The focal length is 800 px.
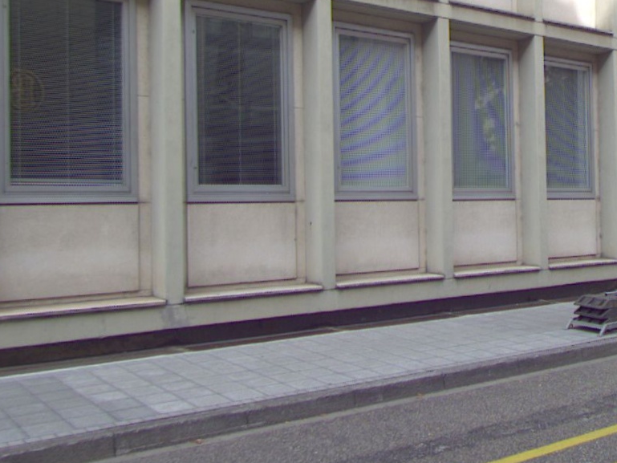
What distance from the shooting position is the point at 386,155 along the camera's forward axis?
10840 mm

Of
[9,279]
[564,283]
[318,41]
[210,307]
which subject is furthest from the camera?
[564,283]

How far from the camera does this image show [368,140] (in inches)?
416

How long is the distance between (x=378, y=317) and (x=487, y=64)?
175 inches

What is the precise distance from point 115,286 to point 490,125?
6342 millimetres

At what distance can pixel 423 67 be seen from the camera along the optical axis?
10961 mm

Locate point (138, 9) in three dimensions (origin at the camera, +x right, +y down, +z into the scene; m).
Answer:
(-1.83, -2.34, 8.92)

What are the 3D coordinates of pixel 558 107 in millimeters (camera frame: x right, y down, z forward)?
(4268, -2034, 13121)

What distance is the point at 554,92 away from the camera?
13046 mm

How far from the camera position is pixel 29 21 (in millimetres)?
10454

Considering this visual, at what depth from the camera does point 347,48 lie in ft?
34.0

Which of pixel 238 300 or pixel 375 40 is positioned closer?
pixel 238 300

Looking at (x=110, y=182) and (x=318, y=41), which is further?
(x=318, y=41)

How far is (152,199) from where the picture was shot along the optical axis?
29.6 ft

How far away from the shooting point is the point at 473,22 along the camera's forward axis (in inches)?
439

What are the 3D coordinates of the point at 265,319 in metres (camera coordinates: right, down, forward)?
(-0.47, 0.99, 9.60)

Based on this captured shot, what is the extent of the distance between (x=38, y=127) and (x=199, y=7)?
543 centimetres

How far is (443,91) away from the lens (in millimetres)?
10747

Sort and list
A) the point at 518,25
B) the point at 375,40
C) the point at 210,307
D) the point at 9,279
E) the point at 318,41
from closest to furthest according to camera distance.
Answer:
the point at 9,279 < the point at 210,307 < the point at 318,41 < the point at 375,40 < the point at 518,25

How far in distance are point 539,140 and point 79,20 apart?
664 centimetres

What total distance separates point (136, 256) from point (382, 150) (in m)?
3.56

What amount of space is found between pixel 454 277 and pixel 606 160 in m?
4.07

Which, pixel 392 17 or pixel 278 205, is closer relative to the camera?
pixel 278 205
